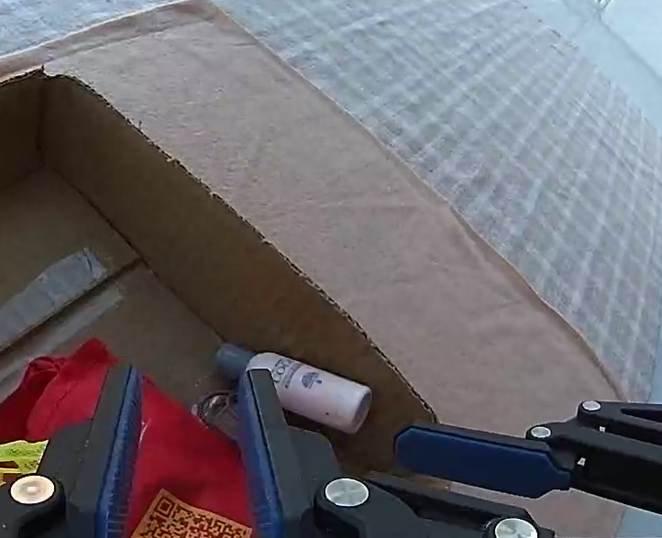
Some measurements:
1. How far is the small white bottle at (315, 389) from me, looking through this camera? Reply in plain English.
The small white bottle at (315, 389) sits about 23.4 cm away.
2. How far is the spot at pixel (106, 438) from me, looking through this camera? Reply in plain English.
The spot at pixel (106, 438) sits about 9.0 cm away.
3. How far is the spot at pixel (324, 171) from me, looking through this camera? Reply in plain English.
The spot at pixel (324, 171) sits about 37.7 cm away.
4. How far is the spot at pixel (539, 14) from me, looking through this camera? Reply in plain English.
The spot at pixel (539, 14) sits about 91.2 cm away.
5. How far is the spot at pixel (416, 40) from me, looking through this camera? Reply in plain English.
The spot at pixel (416, 40) sits about 57.7 cm away.
